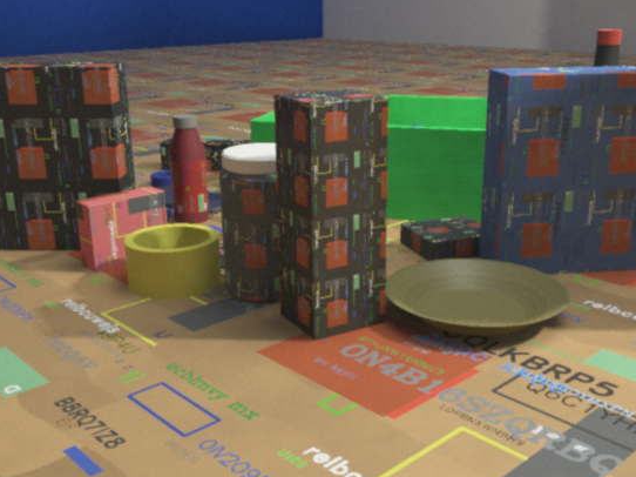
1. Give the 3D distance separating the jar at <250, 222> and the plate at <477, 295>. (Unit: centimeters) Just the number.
22.6
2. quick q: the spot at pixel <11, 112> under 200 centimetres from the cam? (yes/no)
Yes
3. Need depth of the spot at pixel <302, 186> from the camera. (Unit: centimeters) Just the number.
61.6
